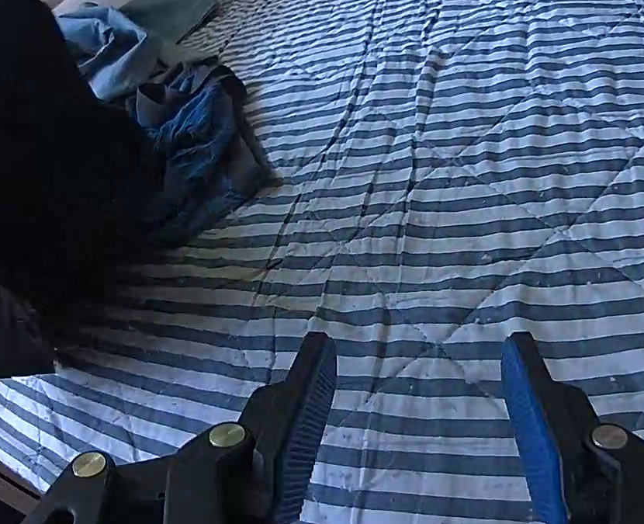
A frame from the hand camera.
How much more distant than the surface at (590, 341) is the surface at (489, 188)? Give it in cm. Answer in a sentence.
From the viewpoint, the surface at (489, 188) is farther than the surface at (590, 341) by approximately 8.8 centimetres.
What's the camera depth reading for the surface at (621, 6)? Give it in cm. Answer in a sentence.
Looking through the camera, the surface at (621, 6) is about 36.0 centimetres away.
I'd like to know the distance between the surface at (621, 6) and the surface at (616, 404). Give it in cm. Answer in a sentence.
Going straight from the surface at (621, 6) to the surface at (616, 404) covers 40.2 centimetres.
